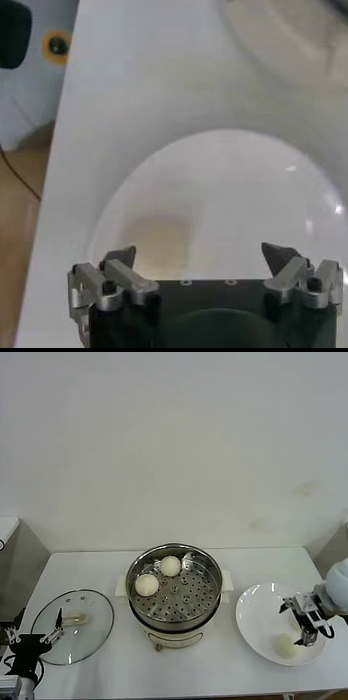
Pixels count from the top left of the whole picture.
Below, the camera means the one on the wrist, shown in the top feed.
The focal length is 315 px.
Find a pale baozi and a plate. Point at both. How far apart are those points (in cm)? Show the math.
Pale baozi: pixel (157, 241), depth ~ 35.2 cm
Plate: pixel (261, 190), depth ~ 37.2 cm
Gap in the image plane ~ 13.4 cm
Depth gap = 37.2 - 35.2 = 2.0 cm
Total distance = sqrt(gap in the image plane**2 + depth gap**2) = sqrt(13.4**2 + 2.0**2) = 13.5 cm
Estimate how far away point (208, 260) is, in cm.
36.5
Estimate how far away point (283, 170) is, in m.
0.369
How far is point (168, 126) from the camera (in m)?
0.358
